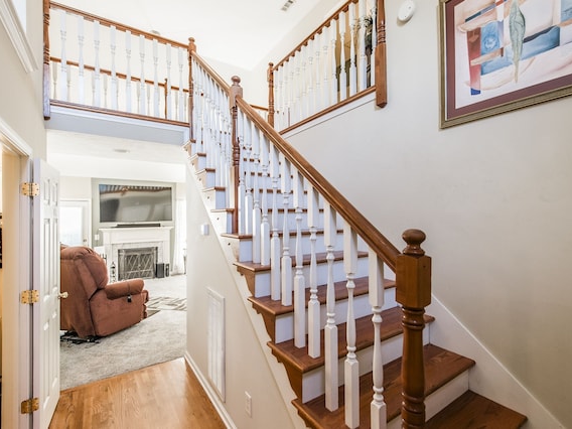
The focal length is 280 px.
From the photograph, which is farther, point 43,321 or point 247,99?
point 247,99

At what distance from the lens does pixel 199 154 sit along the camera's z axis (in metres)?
2.70

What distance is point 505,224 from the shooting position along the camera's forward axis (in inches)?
58.9

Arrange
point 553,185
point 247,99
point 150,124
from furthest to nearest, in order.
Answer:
point 247,99 > point 150,124 > point 553,185

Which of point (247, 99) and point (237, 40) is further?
point (247, 99)

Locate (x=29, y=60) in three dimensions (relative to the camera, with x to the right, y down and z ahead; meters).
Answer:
(-1.58, -0.95, 1.83)

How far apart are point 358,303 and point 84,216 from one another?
24.6 ft

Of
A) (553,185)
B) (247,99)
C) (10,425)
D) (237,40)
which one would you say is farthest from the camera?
(247,99)

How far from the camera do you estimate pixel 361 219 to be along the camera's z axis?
3.49 ft

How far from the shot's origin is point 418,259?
859 millimetres

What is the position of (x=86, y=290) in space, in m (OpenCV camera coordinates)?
(-2.43, 0.93, 3.58)

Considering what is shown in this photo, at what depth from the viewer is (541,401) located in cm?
135

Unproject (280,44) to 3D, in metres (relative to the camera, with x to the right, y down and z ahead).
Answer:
(-0.08, -2.97, 4.94)

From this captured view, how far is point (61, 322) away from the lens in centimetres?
380

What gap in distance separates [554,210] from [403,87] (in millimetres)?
1220

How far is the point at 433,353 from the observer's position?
5.55 feet

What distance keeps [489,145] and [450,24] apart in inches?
32.1

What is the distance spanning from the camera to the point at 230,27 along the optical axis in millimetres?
4599

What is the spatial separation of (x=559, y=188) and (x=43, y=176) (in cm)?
315

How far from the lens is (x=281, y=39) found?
4865 millimetres

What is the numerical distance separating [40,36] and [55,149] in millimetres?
1418

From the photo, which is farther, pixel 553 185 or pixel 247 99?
pixel 247 99

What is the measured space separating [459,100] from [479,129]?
230 mm
